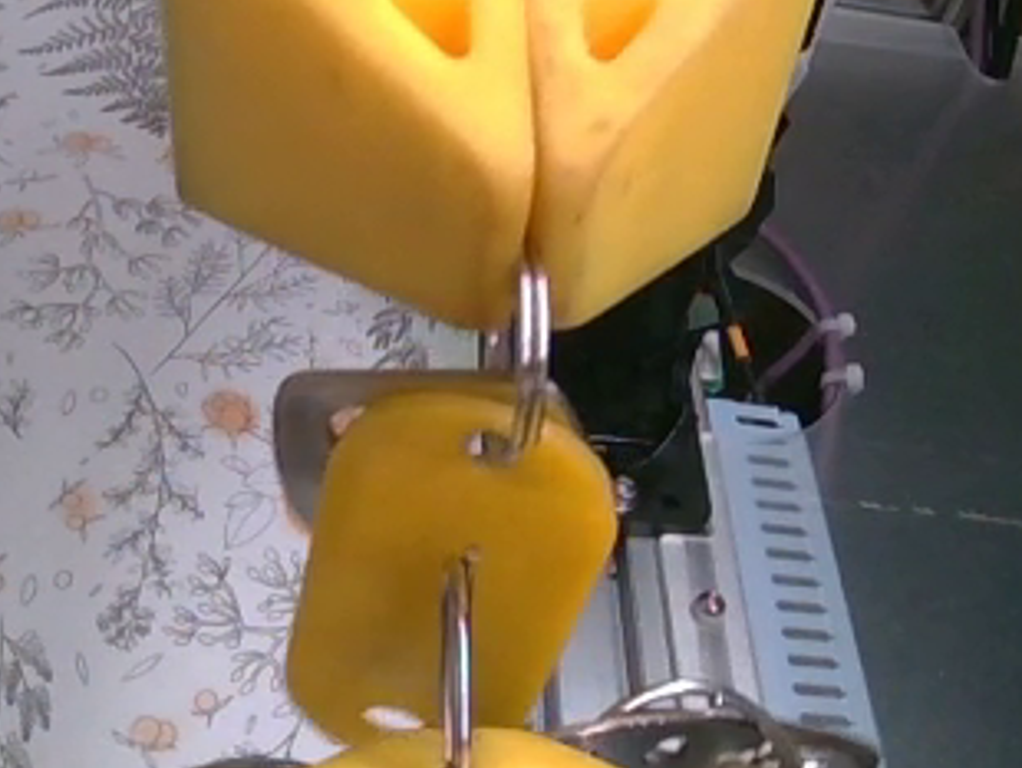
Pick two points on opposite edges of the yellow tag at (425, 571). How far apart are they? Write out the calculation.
Physical size: about 2.1 cm
Endpoints: (310, 548), (581, 604)
Size in the image = sqrt((581 - 310)^2 + (604 - 548)^2) = 277 px
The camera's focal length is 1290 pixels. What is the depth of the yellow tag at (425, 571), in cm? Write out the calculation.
Depth = focal length * physical size / size in the image = 1290 * 2.1 / 277 = 9.8 cm
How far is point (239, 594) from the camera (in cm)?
42.8
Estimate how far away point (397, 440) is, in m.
0.091
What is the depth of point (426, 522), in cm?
9.5
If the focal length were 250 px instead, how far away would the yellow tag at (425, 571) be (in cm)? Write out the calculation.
Depth = focal length * physical size / size in the image = 250 * 2.1 / 277 = 1.9 cm
